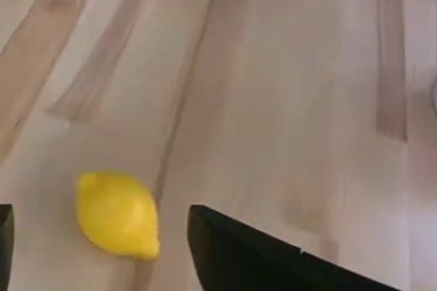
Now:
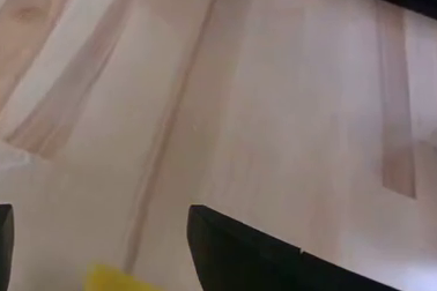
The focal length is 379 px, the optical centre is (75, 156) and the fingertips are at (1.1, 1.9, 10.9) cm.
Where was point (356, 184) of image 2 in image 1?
[350, 131]
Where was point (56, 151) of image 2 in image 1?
[91, 118]
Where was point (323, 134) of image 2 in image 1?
[320, 91]
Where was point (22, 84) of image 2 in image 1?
[57, 66]
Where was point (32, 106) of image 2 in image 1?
[68, 84]
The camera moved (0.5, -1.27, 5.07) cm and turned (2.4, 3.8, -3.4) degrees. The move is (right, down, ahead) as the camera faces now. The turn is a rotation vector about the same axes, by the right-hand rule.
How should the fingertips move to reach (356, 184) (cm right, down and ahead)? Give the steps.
Match in image 1: (350, 131)
Lens distortion: small
Corrected for the turn = (350, 131) rotated by (-2.4, -3.8, 3.4) degrees = (314, 163)
Disparity in x = 314 - 356 = -42 px
Pixels from centre = 314 - 75 = 239 px
Depth = (focal length * move right - pixels from centre * move ahead) / disparity = (379 * 0.5 - 239 * 5.07) / (-42) = (189.5 - 1211.73) / (-42) = -1022.23 / (-42) = 24.3 cm
Right of the camera: about 18.3 cm
Down from the camera: about 1.8 cm
Offset = (right, down, depth) - fingertips = (18.3, 1.8, 24.3) - (1.1, 1.9, 10.9) = (17.2, -0.1, 13.4) cm
Would closing now pinch that exact spot? no
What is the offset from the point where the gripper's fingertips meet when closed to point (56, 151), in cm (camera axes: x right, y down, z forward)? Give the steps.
Match in image 1: (91, 118)
Lens distortion: small
Corrected for the turn = (91, 118) rotated by (-2.4, -3.8, 3.4) degrees = (68, 134)
Disparity in y = 134 - 151 = -17 px
Pixels from centre = 134 - 156 = -22 px
Depth = (focal length * move down - pixels from centre * move ahead) / disparity = (379 * (-1.27) - (-22) * 5.07) / (-17) = (-481.33 - (-111.54)) / (-17) = -369.79 / (-17) = 21.8 cm
Right of the camera = (x - centre x) * depth / focal length = (56 - 75) * 21.8 / 379 = -1.1 cm
Down from the camera = (y - centre y) * depth / focal length = (151 - 156) * 21.8 / 379 = -0.3 cm
Offset = (right, down, depth) - fingertips = (-1.1, -0.3, 21.8) - (1.1, 1.9, 10.9) = (-2.2, -2.2, 10.9) cm
Would closing now pinch that exact spot? no
